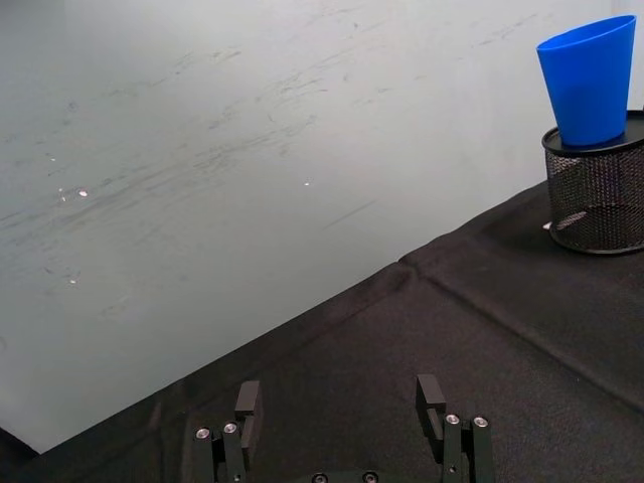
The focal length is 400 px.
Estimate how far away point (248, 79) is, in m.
0.61
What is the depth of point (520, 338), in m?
0.29
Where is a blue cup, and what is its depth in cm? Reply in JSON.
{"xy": [585, 60], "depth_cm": 28.1}
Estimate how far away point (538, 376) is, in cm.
26.2
